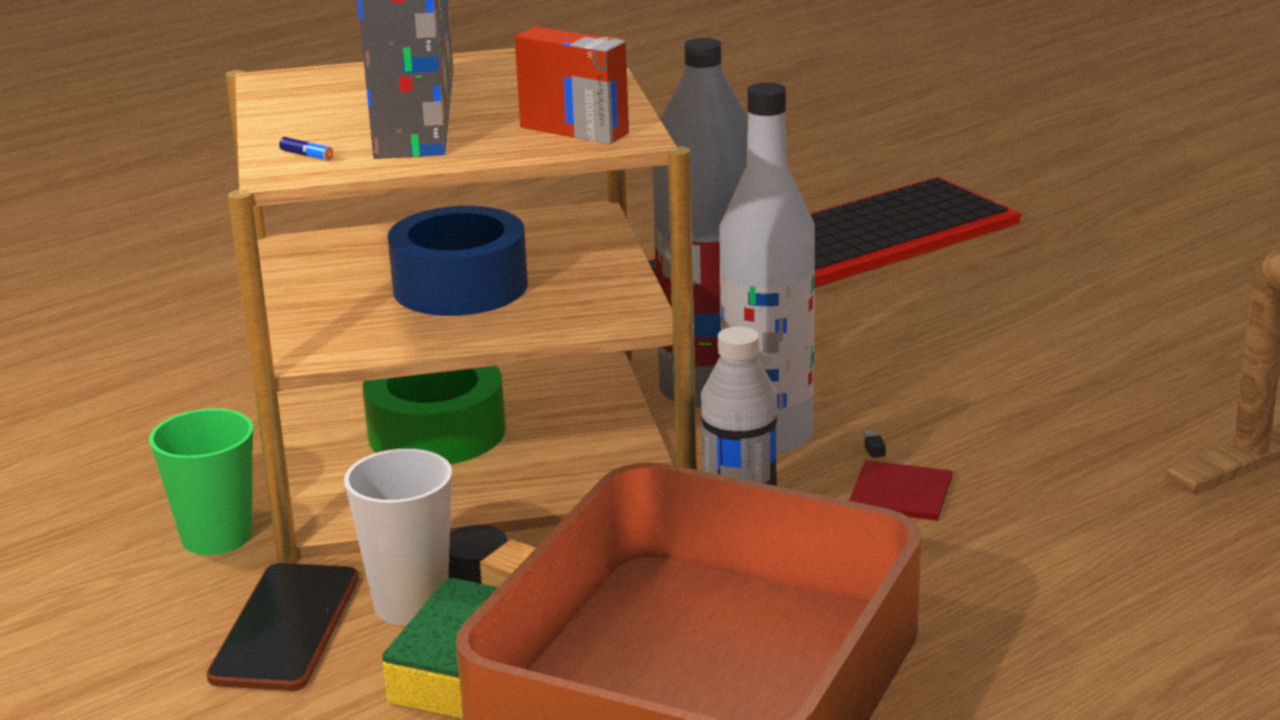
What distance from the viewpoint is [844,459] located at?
5.276ft

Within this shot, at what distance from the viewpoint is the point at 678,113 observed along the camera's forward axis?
1.601 m

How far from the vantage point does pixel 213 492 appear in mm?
1476

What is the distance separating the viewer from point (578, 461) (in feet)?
5.245

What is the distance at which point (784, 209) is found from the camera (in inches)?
60.60

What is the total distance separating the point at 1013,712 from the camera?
4.265 ft

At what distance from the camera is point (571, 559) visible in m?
1.390

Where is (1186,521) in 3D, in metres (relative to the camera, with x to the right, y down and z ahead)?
(0.418, 0.123, 1.506)

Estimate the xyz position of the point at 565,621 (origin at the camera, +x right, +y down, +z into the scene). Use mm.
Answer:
(-53, 186, 1398)

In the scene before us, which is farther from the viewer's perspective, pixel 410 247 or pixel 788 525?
pixel 410 247

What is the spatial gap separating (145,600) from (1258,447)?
87.1 cm

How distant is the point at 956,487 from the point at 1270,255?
298mm

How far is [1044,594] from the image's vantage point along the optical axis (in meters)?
1.423

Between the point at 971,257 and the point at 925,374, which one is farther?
the point at 971,257

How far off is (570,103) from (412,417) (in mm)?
306

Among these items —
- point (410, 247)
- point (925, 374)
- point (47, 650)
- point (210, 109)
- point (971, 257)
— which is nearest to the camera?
point (47, 650)

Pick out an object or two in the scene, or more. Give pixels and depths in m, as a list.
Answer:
- bottle [739,412]: 1.452 m
- cup [402,527]: 1.367 m

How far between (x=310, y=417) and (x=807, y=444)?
16.67 inches
